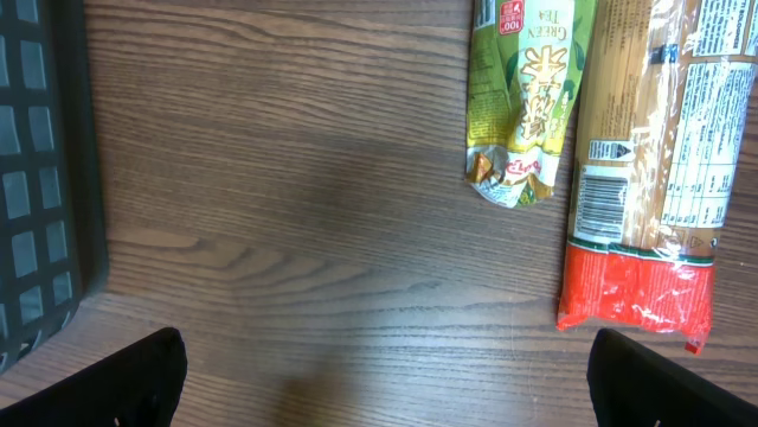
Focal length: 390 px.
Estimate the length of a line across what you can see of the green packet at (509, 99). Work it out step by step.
Real span ≈ 6.2 cm
Edges: (467, 95), (572, 105)
Span in pixels = √((572 - 467)² + (105 - 95)²) = 105 px
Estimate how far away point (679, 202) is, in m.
0.199
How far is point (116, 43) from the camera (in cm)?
26.9
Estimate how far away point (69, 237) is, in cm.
26.8
